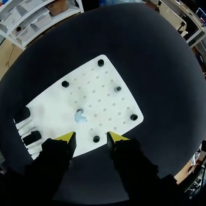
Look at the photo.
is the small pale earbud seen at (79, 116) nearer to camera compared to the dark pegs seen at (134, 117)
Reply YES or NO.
YES.
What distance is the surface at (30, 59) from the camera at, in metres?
About 0.17 metres.
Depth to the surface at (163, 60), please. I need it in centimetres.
Around 18 centimetres.
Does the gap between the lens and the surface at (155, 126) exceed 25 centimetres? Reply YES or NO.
NO.
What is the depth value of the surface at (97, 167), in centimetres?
17 centimetres from the camera.
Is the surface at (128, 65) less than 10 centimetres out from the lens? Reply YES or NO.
NO.
